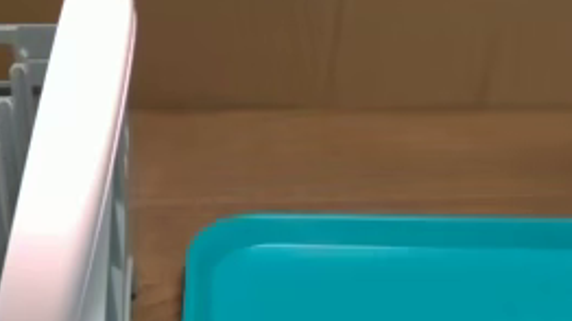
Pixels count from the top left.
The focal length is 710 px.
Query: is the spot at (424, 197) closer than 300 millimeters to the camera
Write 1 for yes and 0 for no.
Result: 0
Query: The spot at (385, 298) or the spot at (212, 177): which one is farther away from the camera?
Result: Of the spot at (385, 298) and the spot at (212, 177), the more remote from the camera is the spot at (212, 177).
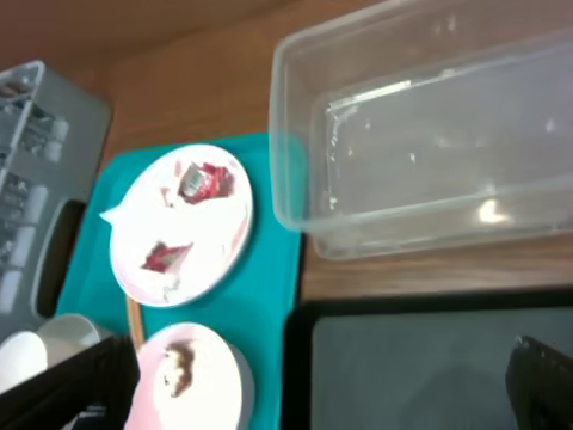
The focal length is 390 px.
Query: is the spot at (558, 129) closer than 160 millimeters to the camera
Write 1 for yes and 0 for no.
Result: 0
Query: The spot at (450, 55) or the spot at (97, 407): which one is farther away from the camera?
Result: Of the spot at (450, 55) and the spot at (97, 407), the more remote from the camera is the spot at (450, 55).
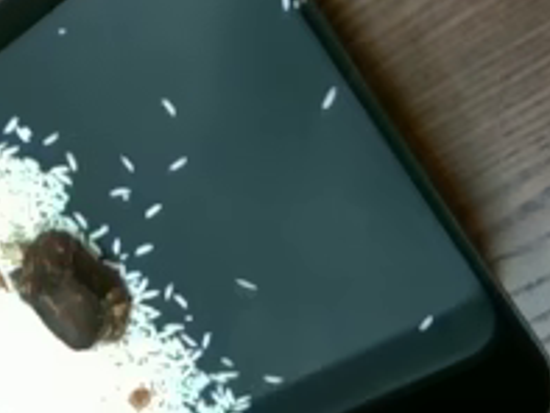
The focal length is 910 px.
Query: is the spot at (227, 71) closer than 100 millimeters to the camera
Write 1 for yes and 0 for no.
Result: 0
